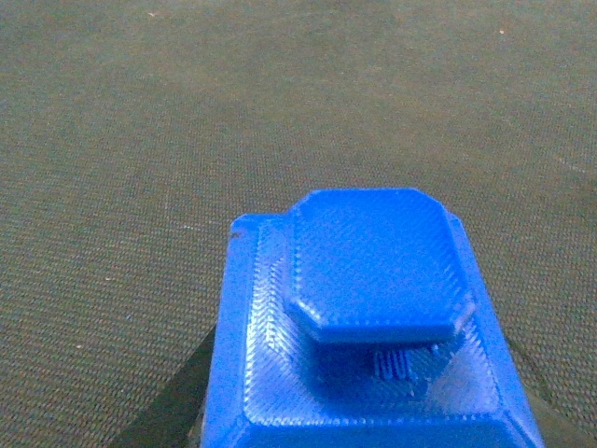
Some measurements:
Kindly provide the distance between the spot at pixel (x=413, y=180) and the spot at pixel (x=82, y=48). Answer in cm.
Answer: 26.7 centimetres or so.
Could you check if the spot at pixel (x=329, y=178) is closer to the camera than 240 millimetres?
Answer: Yes
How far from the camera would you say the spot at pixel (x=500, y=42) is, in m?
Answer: I'd estimate 0.287 metres.
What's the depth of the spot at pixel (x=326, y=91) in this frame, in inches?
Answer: Estimated at 9.5 inches.
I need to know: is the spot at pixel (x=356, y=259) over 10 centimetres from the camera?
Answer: No
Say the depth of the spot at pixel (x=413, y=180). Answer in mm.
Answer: Around 186 millimetres.
